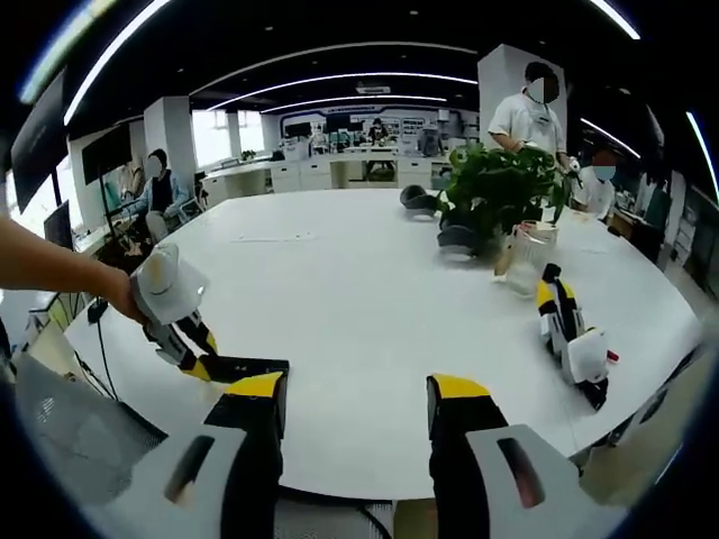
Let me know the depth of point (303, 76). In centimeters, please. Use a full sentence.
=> The depth of point (303, 76) is 314 cm.
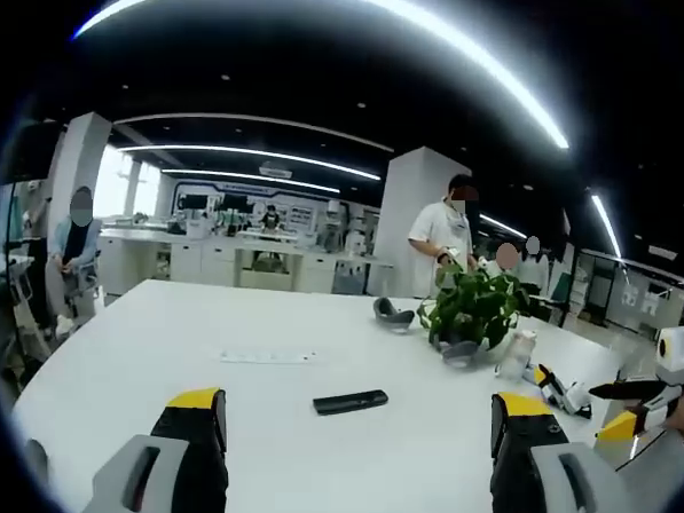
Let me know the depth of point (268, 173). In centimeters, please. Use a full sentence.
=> The depth of point (268, 173) is 453 cm.
